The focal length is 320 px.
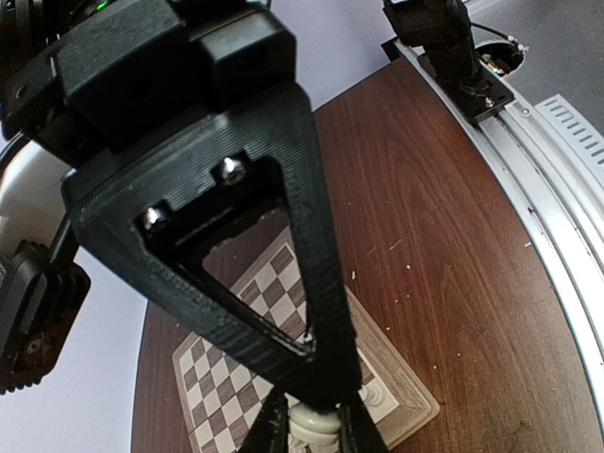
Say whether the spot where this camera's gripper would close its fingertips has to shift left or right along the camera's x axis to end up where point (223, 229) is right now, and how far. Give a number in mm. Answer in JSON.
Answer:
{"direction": "left", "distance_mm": 28}

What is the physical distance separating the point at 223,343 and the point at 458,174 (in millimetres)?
323

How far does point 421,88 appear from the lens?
16.57 inches

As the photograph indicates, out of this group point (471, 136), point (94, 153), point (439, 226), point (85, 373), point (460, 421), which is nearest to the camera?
point (94, 153)

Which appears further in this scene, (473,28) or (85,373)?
(85,373)

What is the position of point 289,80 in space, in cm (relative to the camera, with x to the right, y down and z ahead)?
(-0.5, -3.7, 6.9)

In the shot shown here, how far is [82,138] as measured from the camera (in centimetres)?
5.9

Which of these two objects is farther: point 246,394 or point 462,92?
point 462,92

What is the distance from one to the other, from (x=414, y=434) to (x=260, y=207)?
24.0 cm

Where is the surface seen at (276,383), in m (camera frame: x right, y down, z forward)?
(-0.008, 0.036, 0.073)

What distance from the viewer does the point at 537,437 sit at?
0.534ft

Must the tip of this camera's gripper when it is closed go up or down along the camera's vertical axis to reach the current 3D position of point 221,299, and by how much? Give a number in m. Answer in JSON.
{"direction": "up", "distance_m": 0.038}

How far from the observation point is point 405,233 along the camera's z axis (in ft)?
1.08

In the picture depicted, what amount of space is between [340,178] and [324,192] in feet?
1.22

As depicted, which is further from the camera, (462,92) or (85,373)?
(85,373)

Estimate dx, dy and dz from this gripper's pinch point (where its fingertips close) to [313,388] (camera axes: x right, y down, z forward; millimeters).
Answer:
(0, -14, -18)

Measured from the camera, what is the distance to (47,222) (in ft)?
0.26

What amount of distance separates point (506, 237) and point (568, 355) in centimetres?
12.1

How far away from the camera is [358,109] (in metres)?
0.49

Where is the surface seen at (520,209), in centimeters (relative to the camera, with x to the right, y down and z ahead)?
(19.8, -2.5, 25.6)

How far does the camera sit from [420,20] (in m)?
0.28

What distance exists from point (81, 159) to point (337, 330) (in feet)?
0.25

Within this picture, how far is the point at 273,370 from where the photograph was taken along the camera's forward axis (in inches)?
2.85

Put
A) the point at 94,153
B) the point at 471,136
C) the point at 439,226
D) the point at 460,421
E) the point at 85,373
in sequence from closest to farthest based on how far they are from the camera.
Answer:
1. the point at 94,153
2. the point at 460,421
3. the point at 439,226
4. the point at 471,136
5. the point at 85,373

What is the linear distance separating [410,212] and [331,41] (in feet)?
1.30

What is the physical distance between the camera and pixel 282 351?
73mm

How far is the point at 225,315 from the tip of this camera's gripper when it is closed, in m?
0.05
